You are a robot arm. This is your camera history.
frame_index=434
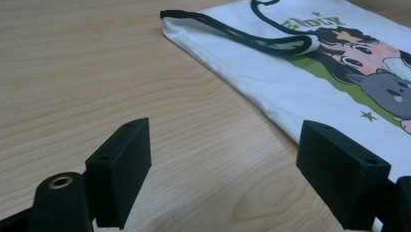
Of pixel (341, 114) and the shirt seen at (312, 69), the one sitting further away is the shirt seen at (312, 69).
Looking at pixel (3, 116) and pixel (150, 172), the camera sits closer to pixel (150, 172).
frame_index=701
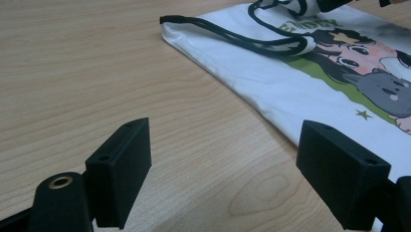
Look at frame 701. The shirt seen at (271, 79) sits 0.21 meters from the camera.
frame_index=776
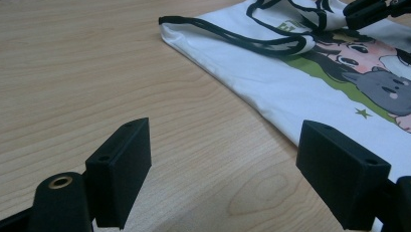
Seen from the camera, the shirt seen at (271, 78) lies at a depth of 0.21 meters.
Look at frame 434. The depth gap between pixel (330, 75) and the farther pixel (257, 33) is 0.05 meters.
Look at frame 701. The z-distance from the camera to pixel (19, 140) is 0.15 meters.
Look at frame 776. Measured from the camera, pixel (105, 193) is 0.06 meters away.
